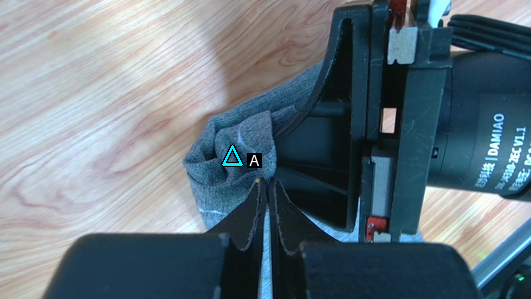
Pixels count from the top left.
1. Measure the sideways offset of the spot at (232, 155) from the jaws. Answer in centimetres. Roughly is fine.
Estimate: 2 cm left.
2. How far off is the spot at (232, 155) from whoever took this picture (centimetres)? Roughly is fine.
About 16 cm.
